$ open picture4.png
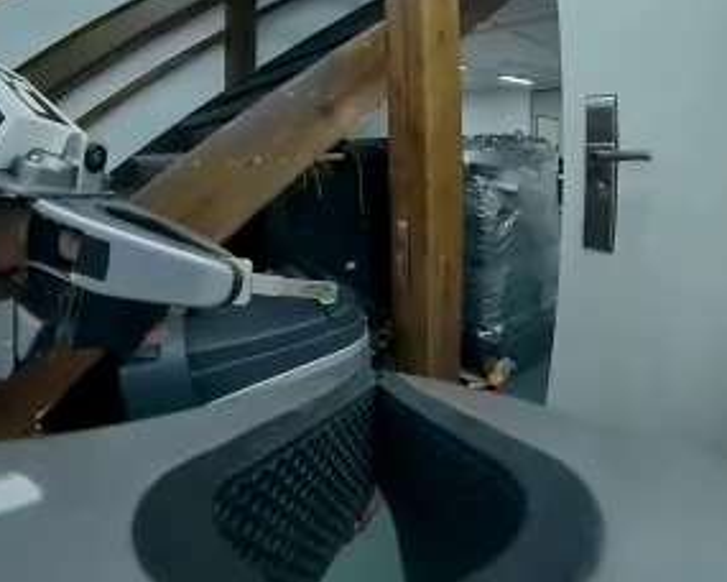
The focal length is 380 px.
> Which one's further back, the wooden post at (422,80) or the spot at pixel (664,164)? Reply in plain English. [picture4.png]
It's the wooden post at (422,80).
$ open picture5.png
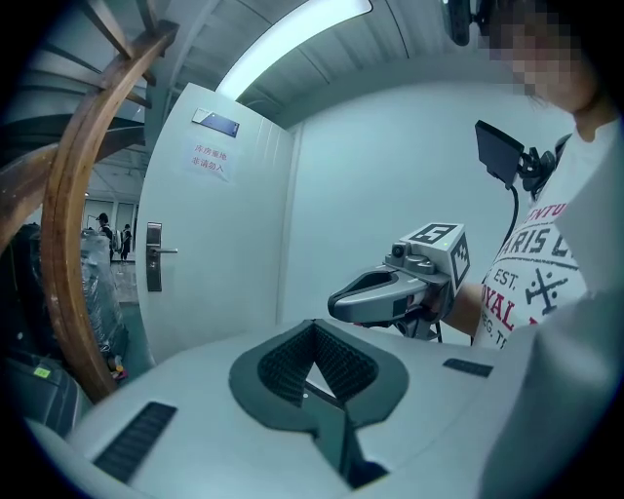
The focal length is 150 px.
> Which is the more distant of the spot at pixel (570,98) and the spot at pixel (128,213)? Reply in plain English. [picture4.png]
That's the spot at pixel (570,98).
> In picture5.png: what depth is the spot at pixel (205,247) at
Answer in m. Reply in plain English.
Depth: 0.703 m.
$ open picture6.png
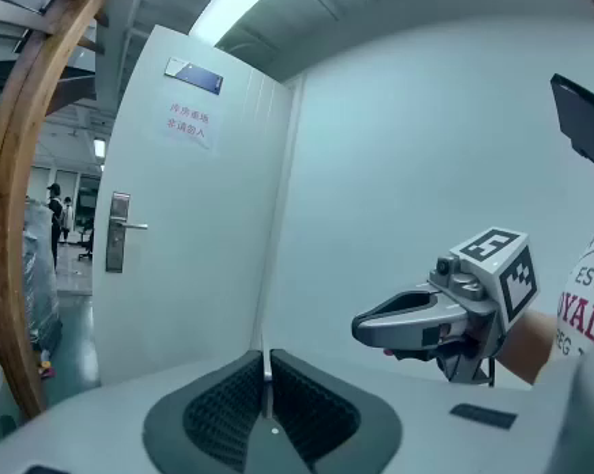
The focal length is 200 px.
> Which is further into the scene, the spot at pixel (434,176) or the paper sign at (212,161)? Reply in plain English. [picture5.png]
Looks like the paper sign at (212,161).
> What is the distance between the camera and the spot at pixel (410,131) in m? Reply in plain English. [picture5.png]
It's about 0.591 m away.
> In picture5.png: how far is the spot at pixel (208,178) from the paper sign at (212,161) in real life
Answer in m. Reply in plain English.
I get 0.107 m.
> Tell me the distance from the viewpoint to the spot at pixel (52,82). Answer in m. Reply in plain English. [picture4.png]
About 0.497 m.
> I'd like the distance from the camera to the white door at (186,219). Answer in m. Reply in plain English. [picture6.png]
Its depth is about 0.876 m.
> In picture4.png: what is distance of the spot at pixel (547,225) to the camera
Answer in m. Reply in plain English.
Estimated at 1.612 m.
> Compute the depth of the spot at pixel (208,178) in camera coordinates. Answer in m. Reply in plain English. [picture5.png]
Roughly 0.666 m.
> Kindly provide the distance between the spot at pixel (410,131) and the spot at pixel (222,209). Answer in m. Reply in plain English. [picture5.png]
Best guess: 1.150 m.
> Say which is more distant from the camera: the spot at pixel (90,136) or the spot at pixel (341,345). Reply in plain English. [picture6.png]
The spot at pixel (90,136) is deeper.
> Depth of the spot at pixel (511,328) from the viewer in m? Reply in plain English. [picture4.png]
Roughly 1.658 m from the viewpoint.
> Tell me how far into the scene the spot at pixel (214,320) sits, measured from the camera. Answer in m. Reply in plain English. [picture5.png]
It's about 0.755 m away.
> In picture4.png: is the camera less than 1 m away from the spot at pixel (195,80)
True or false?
False.
